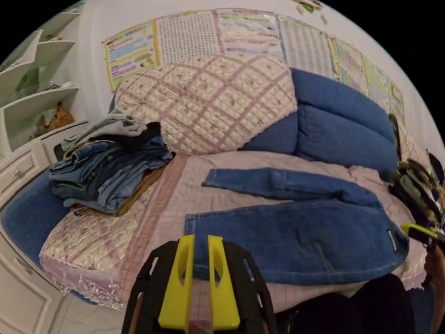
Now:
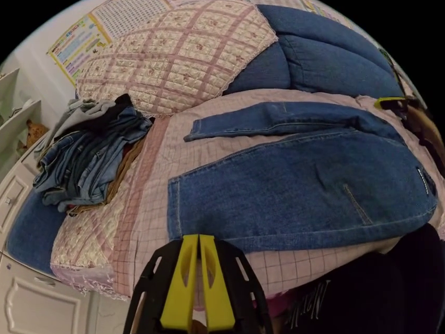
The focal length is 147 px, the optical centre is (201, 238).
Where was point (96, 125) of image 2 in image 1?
[129, 143]
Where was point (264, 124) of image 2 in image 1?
[266, 188]
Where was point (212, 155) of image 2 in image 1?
[222, 204]
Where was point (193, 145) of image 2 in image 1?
[207, 190]
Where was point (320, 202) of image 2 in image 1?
[297, 254]
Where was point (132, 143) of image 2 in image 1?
[151, 169]
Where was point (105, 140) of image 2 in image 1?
[132, 159]
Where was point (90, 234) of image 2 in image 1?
[97, 238]
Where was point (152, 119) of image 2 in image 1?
[174, 153]
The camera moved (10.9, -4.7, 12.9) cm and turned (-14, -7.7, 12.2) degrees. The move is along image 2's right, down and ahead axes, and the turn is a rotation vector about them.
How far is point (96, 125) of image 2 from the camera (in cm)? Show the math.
In image 1: (129, 143)
Lens distortion: too large to triangulate
Depth by eye ≈ 63.6 cm
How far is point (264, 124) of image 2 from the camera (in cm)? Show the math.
In image 1: (266, 188)
Lens distortion: too large to triangulate
Depth by eye ≈ 53.1 cm
